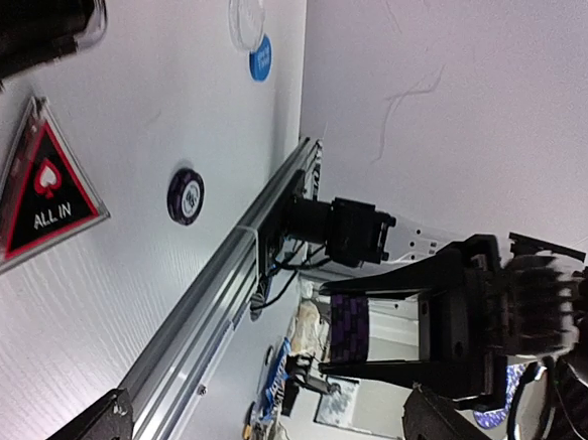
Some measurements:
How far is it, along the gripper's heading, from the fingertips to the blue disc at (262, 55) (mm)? 298mm from the fingertips.
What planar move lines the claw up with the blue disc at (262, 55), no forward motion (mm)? Move the gripper 8mm left and 118mm up.
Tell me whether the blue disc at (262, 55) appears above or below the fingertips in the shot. The blue disc at (262, 55) appears above the fingertips in the shot.
